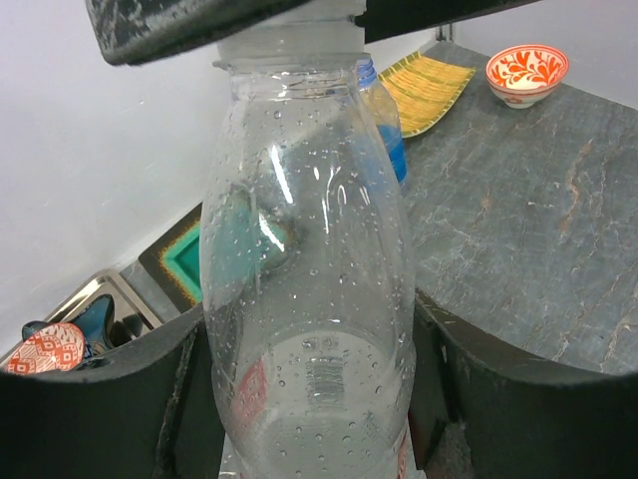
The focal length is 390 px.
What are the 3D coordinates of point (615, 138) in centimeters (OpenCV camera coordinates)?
(41.2, -14.5, 54.7)

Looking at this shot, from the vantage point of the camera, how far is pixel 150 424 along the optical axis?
0.070 metres

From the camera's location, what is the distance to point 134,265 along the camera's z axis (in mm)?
650

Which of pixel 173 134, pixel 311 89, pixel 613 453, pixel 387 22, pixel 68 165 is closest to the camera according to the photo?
pixel 613 453

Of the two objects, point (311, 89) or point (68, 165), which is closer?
point (311, 89)

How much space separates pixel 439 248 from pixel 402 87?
1.126ft

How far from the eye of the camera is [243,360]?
0.281ft

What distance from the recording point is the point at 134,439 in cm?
6.5

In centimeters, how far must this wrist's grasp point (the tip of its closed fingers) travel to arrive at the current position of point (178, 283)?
48.6

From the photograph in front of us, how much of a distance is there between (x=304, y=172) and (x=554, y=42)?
771mm

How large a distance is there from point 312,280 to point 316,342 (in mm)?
13

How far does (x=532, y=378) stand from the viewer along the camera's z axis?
0.205 ft

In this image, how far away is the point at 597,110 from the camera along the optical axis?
0.583 metres

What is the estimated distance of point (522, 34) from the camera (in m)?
0.692

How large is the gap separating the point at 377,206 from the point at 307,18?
0.131 feet

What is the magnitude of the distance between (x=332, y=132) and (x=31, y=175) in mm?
595

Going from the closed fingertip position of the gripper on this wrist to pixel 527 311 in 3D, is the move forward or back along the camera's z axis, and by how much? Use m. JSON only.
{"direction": "forward", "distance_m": 0.297}

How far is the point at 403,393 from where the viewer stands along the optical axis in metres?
0.096

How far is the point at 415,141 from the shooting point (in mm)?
644

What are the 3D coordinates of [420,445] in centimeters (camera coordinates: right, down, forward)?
(2.9, 6.2, 11.8)

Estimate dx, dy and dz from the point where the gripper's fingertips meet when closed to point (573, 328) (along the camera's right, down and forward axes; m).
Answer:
(0.275, 0.078, 0.275)

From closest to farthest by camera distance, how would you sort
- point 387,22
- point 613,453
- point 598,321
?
point 613,453
point 387,22
point 598,321

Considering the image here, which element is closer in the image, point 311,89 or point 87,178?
point 311,89

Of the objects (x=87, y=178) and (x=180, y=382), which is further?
(x=87, y=178)

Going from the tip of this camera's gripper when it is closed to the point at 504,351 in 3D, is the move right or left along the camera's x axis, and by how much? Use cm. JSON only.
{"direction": "right", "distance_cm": 4.0}

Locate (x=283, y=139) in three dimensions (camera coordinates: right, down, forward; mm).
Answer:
(-8, -21, 80)

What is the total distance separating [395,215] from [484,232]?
46.9 centimetres
